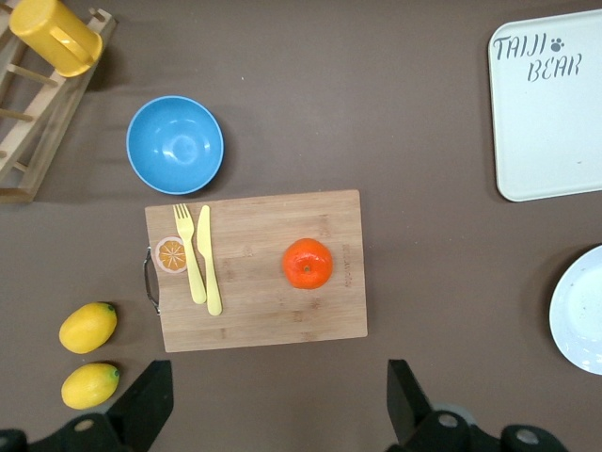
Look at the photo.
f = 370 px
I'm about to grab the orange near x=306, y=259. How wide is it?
Around 7 cm, I'd say.

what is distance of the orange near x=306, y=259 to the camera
Maybe 51 cm.

